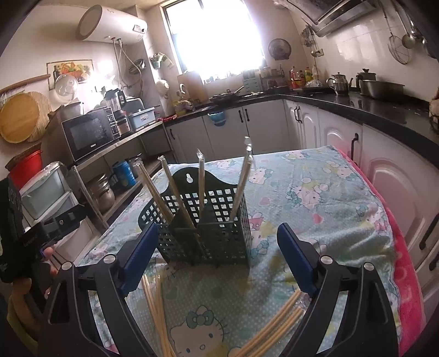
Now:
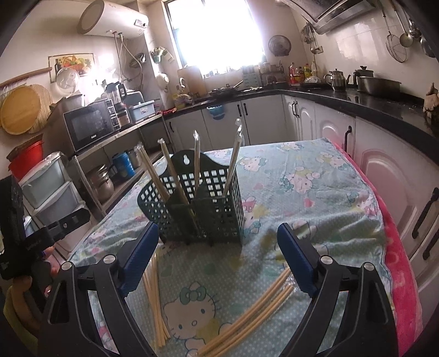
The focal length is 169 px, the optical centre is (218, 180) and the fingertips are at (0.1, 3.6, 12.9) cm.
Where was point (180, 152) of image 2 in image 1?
[182, 169]
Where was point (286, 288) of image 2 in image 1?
[296, 311]
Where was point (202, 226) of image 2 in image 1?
[207, 249]
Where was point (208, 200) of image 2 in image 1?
[214, 224]
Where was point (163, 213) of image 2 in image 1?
[166, 235]
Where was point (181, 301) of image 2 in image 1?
[188, 325]
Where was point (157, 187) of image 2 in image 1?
[158, 206]
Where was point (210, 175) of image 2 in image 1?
[215, 194]
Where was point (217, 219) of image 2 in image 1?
[224, 242]
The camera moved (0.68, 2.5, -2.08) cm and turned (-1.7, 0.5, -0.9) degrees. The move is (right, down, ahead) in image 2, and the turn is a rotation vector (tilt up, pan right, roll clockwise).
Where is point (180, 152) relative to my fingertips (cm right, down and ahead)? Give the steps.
Match in image 1: (182, 169)
Lens distortion: too large to triangulate
Estimated depth ≈ 29.9 cm
Right of the camera ≈ -6.8 cm
Down from the camera ≈ -5.2 cm
Offset = (right, down, depth) - fingertips = (-6.8, -5.2, 29.9) - (0.1, 3.6, 12.9) = (-6.9, -8.8, 17.0) cm
Is that point where the fingertips would close? no
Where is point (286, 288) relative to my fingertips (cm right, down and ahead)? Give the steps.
Match in image 1: (296, 311)
Lens distortion: too large to triangulate
Estimated depth ≈ 18.7 cm
Right of the camera ≈ 9.6 cm
Down from the camera ≈ 15.1 cm
Offset = (right, down, depth) - fingertips = (9.6, 15.1, 18.7) - (0.1, 3.6, 12.9) = (9.5, 11.5, 5.8) cm
Is that point where the fingertips would close? no
